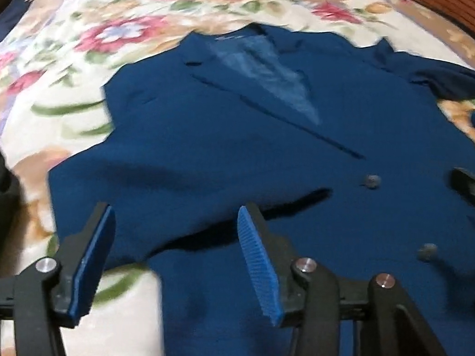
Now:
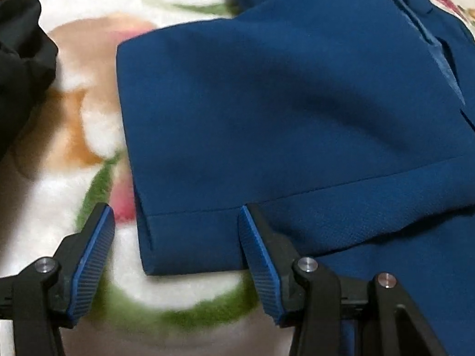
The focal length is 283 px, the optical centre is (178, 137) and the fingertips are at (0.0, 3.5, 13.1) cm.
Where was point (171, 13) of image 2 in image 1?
[79, 140]
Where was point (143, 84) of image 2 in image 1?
[64, 192]
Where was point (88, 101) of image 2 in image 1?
[40, 205]
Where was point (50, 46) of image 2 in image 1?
[14, 181]
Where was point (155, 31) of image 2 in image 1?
[69, 158]
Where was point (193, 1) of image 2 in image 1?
[93, 126]
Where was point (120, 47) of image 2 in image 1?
[50, 173]
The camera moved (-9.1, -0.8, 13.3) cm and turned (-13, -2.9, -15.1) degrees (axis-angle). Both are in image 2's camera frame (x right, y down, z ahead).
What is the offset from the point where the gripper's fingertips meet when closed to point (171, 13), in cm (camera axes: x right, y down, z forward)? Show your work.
In image 1: (79, 140)
Lens distortion: too large to triangulate
Depth ≈ 19.9 cm
Right of the camera ≈ -0.6 cm
Down from the camera ≈ -9.4 cm
Offset = (right, down, depth) − fingertips = (-0.6, -9.4, 19.9) − (0.0, 3.5, 13.1) = (-0.6, -12.9, 6.8) cm
Would the fingertips close on that exact spot? no
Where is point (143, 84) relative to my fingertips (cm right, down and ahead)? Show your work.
In image 1: (64, 192)
Lens distortion: too large to triangulate
Depth ≈ 13.7 cm
Right of the camera = (x − centre x) × depth ÷ focal length = (143 − 178) × 13.7 ÷ 283 = -1.7 cm
Down from the camera = (y − centre y) × depth ÷ focal length = (84 − 137) × 13.7 ÷ 283 = -2.6 cm
Offset = (right, down, depth) − fingertips = (-1.7, -2.6, 13.7) − (0.0, 3.5, 13.1) = (-1.7, -6.1, 0.6) cm
Would the fingertips close on that exact spot? no
